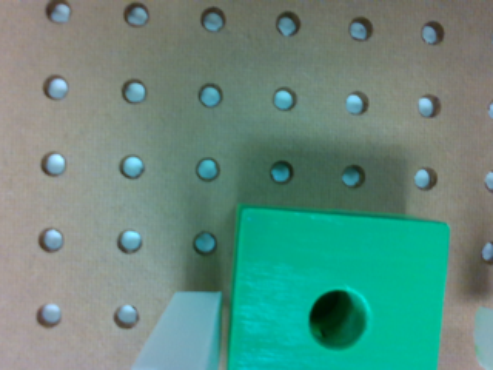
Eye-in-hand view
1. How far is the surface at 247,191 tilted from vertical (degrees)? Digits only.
90
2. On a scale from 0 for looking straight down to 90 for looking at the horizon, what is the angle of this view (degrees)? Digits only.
4
